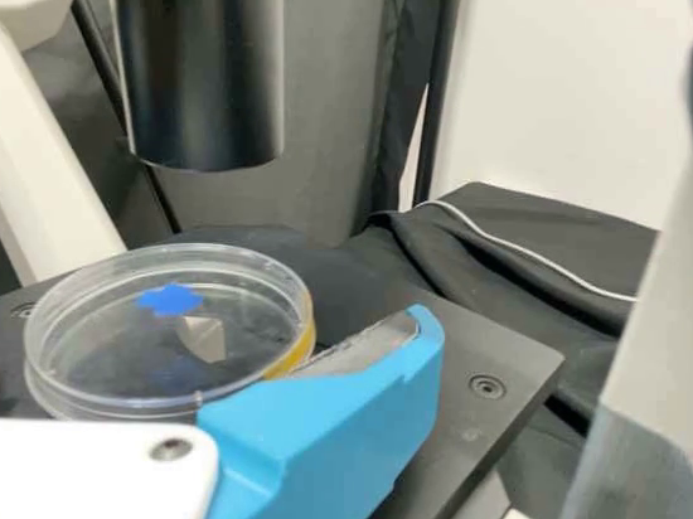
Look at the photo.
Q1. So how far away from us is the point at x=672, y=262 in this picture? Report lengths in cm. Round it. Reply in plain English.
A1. The point at x=672, y=262 sits about 8 centimetres away.

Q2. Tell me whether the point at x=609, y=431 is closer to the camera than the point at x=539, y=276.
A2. Yes

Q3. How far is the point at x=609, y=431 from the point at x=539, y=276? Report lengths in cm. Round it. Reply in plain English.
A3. It comes to 55 centimetres.

